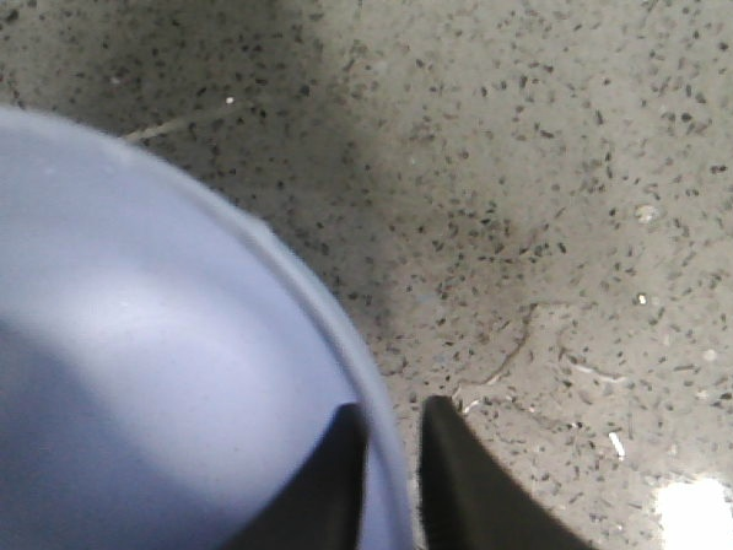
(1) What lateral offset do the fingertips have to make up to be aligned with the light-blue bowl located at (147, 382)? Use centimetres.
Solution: Roughly 6.8 centimetres left.
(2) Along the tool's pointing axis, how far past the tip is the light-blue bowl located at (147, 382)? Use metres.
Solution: About 0.047 metres, forward only.
